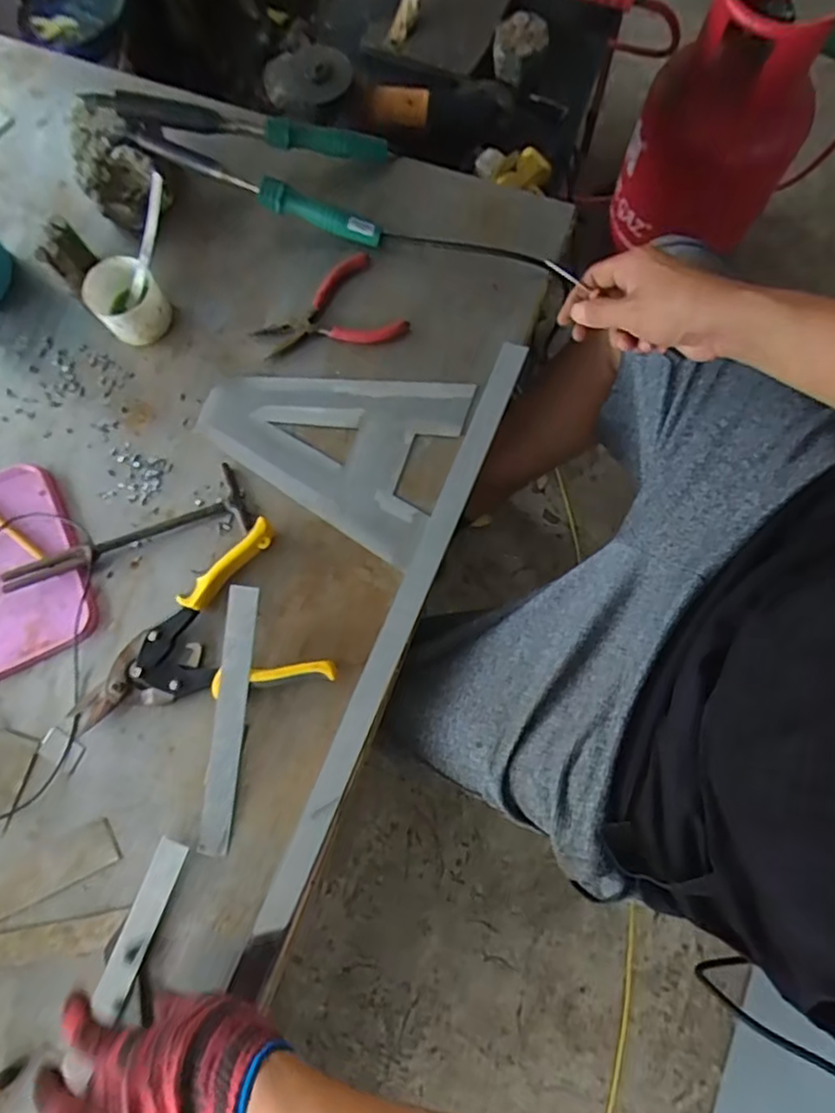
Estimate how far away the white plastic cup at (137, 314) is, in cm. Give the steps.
Edge pixels: (92, 266), (163, 337)
Real size parallel to the image plane ≈ 9.7 cm
Size in pixels = √((163 − 92)² + (337 − 266)²) = 100 px
Focal length ≈ 630 px
Distance = focal length × real size / size in pixels = 630 × 9.7 / 100 = 61.1 cm
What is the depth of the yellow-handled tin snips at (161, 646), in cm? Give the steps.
Edge pixels: (75, 720), (335, 664)
Real size parallel to the image plane ≈ 23.4 cm
Size in pixels = √((335 − 75)² + (720 − 664)²) = 266 px
Distance = focal length × real size / size in pixels = 630 × 23.4 / 266 = 55.4 cm
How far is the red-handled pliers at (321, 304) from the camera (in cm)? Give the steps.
Edge pixels: (253, 334), (370, 262)
Real size parallel to the image plane ≈ 13.8 cm
Size in pixels = √((370 − 253)² + (334 − 262)²) = 137 px
Distance = focal length × real size / size in pixels = 630 × 13.8 / 137 = 63.5 cm
